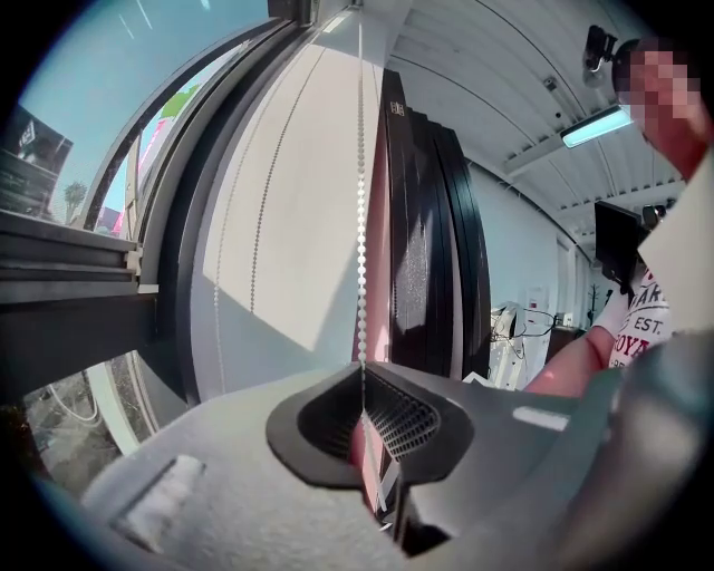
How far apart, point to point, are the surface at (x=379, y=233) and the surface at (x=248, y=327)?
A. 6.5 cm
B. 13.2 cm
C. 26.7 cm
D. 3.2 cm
C. 26.7 cm

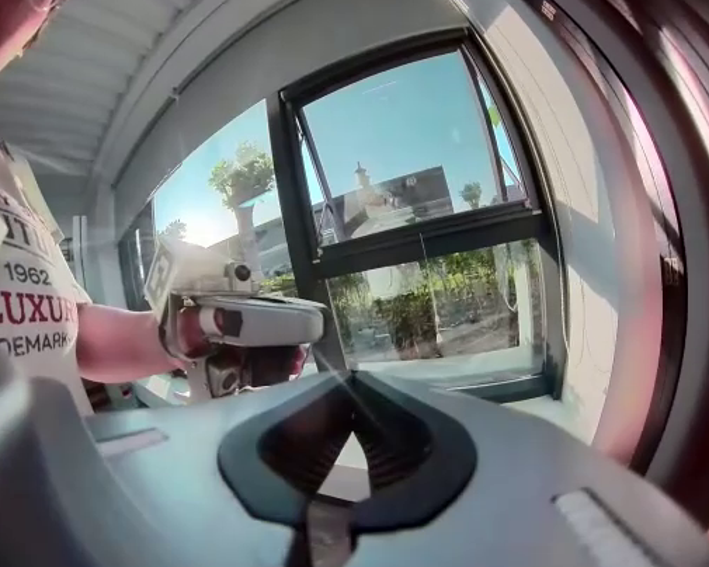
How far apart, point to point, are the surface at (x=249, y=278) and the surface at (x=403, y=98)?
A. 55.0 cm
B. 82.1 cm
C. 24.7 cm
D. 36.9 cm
B. 82.1 cm

